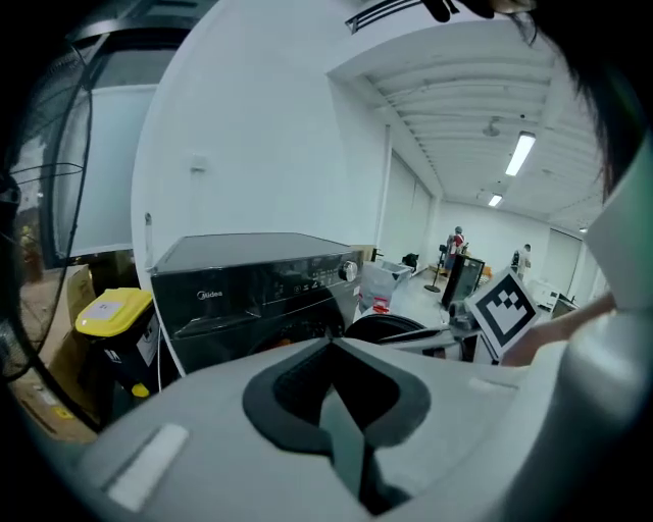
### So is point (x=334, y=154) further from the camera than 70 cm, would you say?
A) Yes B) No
A)

